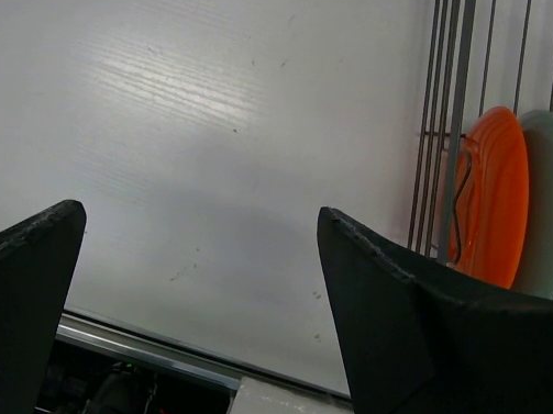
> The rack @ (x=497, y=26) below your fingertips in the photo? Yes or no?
No.
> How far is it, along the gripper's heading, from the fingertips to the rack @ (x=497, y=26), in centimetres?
About 24.9cm along the axis.
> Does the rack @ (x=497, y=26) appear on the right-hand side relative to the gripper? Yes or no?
yes
